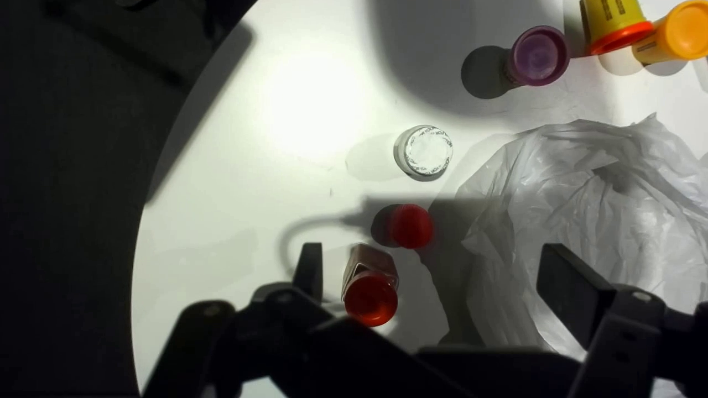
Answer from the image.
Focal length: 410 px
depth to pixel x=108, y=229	124.0 cm.
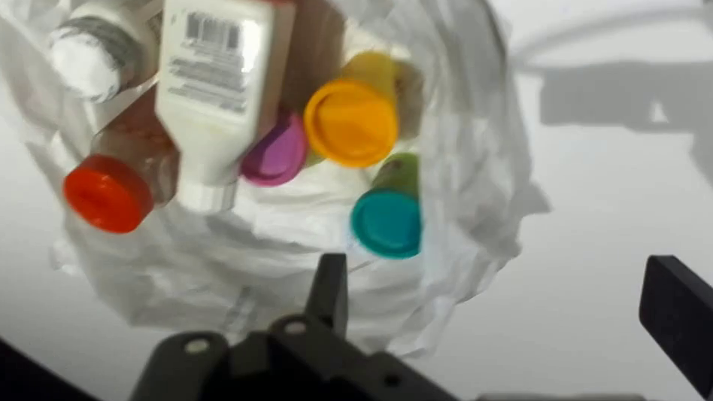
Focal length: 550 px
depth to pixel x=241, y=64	27.7 cm.
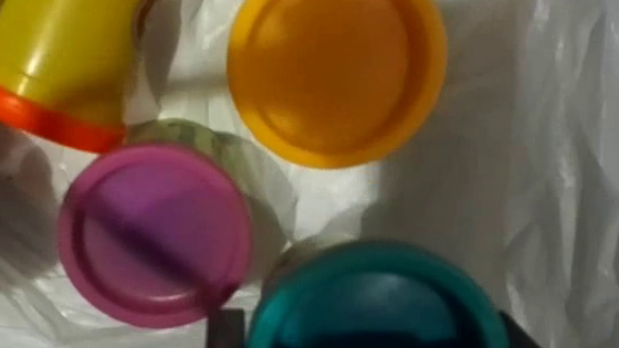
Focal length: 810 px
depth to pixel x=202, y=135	24.0 cm.
